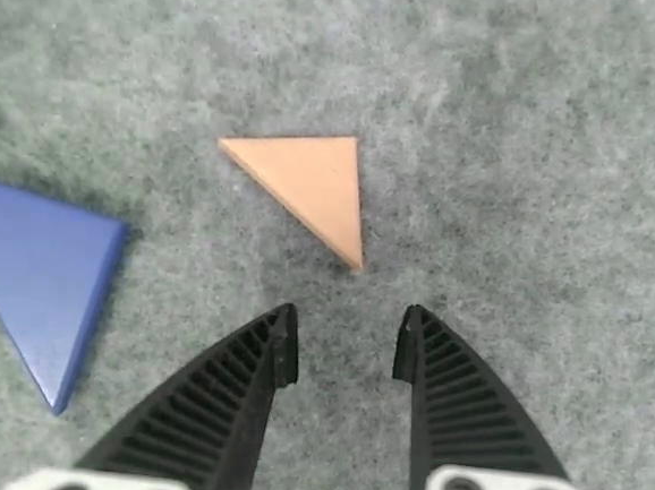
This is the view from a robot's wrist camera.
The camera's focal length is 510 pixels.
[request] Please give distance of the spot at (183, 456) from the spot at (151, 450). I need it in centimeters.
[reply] That's roughly 0.6 centimetres.
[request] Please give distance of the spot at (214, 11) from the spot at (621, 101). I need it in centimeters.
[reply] That's roughly 11.8 centimetres.
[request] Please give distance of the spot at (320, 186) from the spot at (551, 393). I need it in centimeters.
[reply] That's roughly 8.8 centimetres.
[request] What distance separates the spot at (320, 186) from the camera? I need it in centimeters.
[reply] That's 12.7 centimetres.
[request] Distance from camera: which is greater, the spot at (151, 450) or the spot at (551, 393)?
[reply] The spot at (551, 393) sits farther back.
